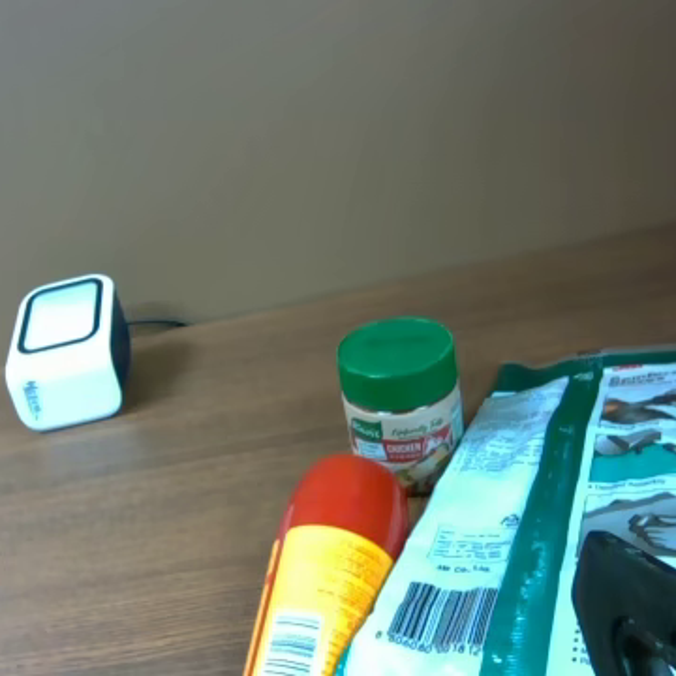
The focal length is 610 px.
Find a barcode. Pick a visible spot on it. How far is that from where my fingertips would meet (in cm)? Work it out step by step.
Where the fingertips would meet: pixel (280, 559), depth: about 9.5 cm
Barcode: pixel (440, 622), depth: about 22.1 cm
Forward = object depth - fingertip depth = 22.1 - 9.5 = 12.6 cm
Right of the fingertips: about 5.8 cm
Down from the fingertips: about 6.9 cm
Distance = sqrt(forward^2 + right^2 + down^2) = sqrt(12.6^2 + 5.8^2 + 6.9^2) = 15.5 cm
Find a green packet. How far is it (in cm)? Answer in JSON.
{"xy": [601, 442], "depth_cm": 27.9}
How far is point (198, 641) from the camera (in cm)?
29.7
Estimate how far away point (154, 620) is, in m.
0.31
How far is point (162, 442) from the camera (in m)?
0.46
